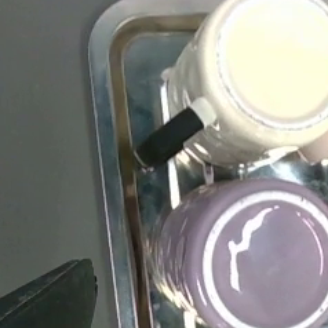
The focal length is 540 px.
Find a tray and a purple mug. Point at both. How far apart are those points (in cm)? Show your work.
Tray: pixel (110, 120), depth ~ 31.5 cm
Purple mug: pixel (258, 258), depth ~ 25.4 cm
Offset in the image plane ~ 11.3 cm
Depth offset = 31.5 - 25.4 = 6.1 cm
Straight-line distance = sqrt(offset in the image plane**2 + depth offset**2) = sqrt(11.3**2 + 6.1**2) = 12.8 cm
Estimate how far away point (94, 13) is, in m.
0.321
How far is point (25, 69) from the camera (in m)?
0.309
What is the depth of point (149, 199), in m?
0.326
